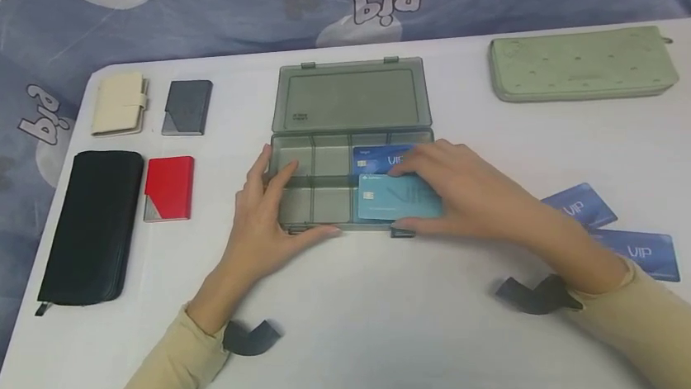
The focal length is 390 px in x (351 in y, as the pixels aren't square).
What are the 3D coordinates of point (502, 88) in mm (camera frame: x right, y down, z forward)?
(196, -148, 510)

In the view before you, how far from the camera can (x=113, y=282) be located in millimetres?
448

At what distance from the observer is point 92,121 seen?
1.780ft

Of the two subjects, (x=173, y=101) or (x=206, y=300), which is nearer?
(x=206, y=300)

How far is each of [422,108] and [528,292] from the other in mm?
257

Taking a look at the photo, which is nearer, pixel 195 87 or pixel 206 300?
pixel 206 300

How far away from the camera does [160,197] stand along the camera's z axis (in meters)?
0.49

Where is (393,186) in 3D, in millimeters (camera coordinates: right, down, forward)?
(49, -10, 418)

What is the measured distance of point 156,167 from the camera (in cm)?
50.8

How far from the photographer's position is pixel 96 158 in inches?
20.12

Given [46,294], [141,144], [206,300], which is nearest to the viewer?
[206,300]

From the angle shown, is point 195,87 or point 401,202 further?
point 195,87

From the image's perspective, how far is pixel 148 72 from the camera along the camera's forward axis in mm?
564

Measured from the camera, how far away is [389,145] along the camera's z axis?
50.3 cm

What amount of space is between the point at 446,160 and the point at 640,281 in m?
0.18

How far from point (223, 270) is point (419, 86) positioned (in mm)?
355

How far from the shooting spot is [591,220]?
46.1 cm

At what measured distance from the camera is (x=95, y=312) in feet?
1.50

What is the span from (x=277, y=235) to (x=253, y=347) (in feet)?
0.44

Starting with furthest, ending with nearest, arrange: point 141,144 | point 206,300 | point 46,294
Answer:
point 141,144 → point 46,294 → point 206,300

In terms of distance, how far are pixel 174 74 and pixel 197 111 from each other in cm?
8.8

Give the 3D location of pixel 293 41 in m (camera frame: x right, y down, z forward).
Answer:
(-0.081, -0.268, 0.599)

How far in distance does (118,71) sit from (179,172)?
0.764 feet
